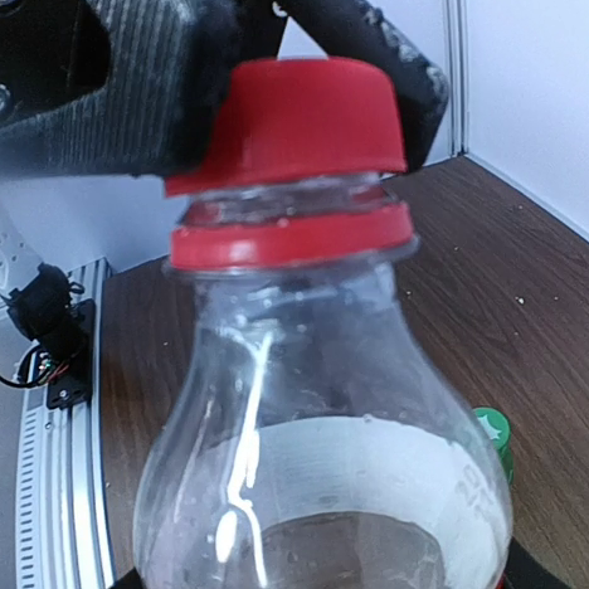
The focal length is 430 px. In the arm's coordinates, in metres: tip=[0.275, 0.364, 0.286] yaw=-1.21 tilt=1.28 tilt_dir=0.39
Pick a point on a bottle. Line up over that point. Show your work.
Bottle: at (317, 458)
Going straight down, the gripper lands at: (335, 514)
Offset right in the image ≈ 0.003 m
Offset up in the image ≈ -0.008 m, ignoring height (the point only appears above the landing spot because of the viewpoint)
Image right, in the arm's axes = (cos(yaw), sin(yaw)) = (cos(-1.21), sin(-1.21)) = (0.353, -0.936)
Image up, in the arm's axes = (-sin(yaw), cos(yaw)) = (0.936, 0.353)
Move = offset right × image right + offset up × image up = 0.003 × (0.353, -0.936) + (-0.008) × (0.936, 0.353) = (-0.006, -0.006) m
New position = tip + move = (0.275, 0.364) + (-0.006, -0.006) = (0.269, 0.358) m
Distance to move = √((-0.006)² + (-0.006)²) = 0.008 m
Lined up before moving (within 0.02 m)? 0.008 < 0.02, so yes
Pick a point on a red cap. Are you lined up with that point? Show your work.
Red cap: at (298, 118)
Going straight down, the gripper lands at: (335, 514)
Offset right in the image ≈ 0.007 m, ignoring height (the point only appears left of the landing spot because of the viewpoint)
Offset up in the image ≈ 0.021 m
Image right, in the arm's axes = (cos(yaw), sin(yaw)) = (cos(-1.21), sin(-1.21)) = (0.353, -0.936)
Image up, in the arm's axes = (-sin(yaw), cos(yaw)) = (0.936, 0.353)
Move = offset right × image right + offset up × image up = 0.007 × (0.353, -0.936) + 0.021 × (0.936, 0.353) = (0.022, 0.001) m
New position = tip + move = (0.275, 0.364) + (0.022, 0.001) = (0.297, 0.365) m
Distance to move = √(0.022² + 0.001²) = 0.022 m
Lined up (within 0.02 m)? 0.022 ≥ 0.02, so no
